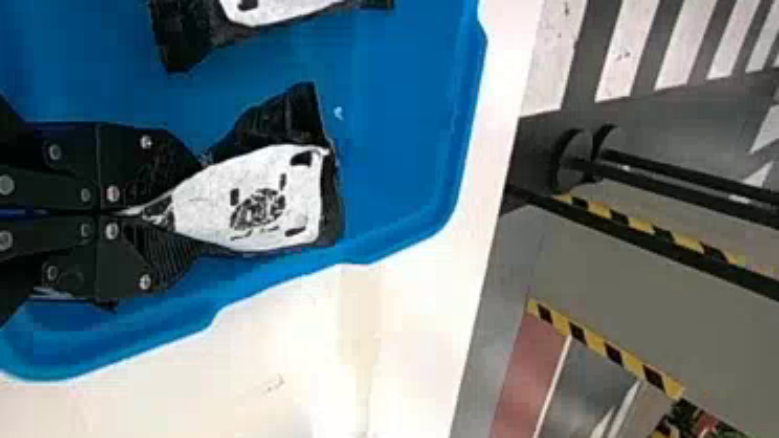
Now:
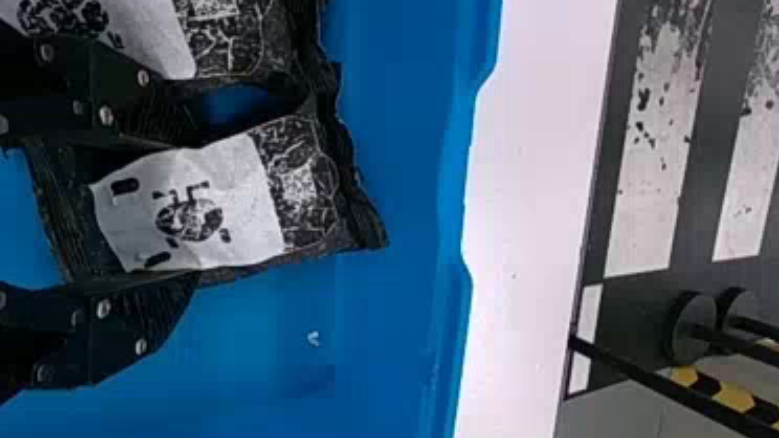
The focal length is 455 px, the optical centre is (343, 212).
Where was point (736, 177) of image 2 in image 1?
[622, 21]
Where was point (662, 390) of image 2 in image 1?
[553, 209]
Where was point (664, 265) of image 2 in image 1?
[558, 105]
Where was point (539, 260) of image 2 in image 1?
[503, 57]
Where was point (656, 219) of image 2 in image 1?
[555, 62]
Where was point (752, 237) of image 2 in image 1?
[627, 79]
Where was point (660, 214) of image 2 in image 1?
[559, 58]
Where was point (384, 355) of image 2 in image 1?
[404, 120]
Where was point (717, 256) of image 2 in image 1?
[598, 97]
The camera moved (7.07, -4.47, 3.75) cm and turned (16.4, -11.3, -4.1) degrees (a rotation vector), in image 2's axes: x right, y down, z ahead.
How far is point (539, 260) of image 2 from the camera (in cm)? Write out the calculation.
Match in image 1: (503, 57)
Lens distortion: small
Corrected for the turn = (503, 57) rotated by (-16.4, 11.3, 4.1) degrees = (608, 201)
Shift in x = 608 - 539 = 69 px
Pixels from centre = 608 - 343 = 265 px
Depth = (focal length * move right - pixels from centre * move ahead) / shift = (455 * 7.07 - 265 * 3.75) / 69 = (3216.85 - 993.75) / 69 = 2223.1 / 69 = 32.2 cm
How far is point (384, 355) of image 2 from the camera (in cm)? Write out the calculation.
Match in image 1: (404, 120)
Lens distortion: small
Corrected for the turn = (404, 120) rotated by (-16.4, 11.3, 4.1) degrees = (500, 259)
Shift in x = 500 - 384 = 116 px
Pixels from centre = 500 - 343 = 157 px
Depth = (focal length * move right - pixels from centre * move ahead) / shift = (455 * 7.07 - 157 * 3.75) / 116 = (3216.85 - 588.75) / 116 = 2628.1 / 116 = 22.7 cm
